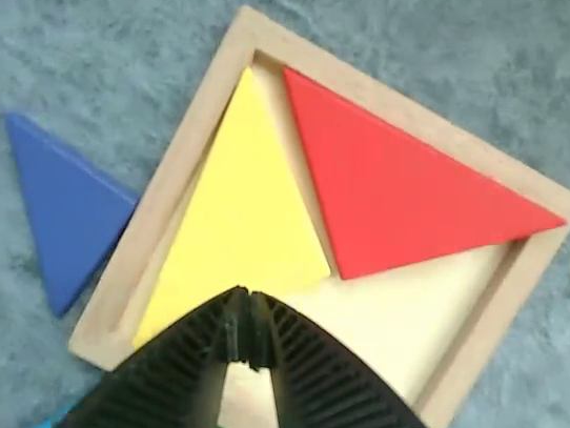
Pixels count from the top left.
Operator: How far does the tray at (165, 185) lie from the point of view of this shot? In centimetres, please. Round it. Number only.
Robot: 14
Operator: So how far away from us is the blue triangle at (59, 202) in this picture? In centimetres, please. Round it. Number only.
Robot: 14
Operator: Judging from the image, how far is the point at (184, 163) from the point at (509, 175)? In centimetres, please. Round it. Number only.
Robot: 10
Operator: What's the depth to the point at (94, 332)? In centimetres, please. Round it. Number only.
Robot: 15
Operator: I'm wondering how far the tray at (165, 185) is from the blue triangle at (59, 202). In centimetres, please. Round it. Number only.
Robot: 3
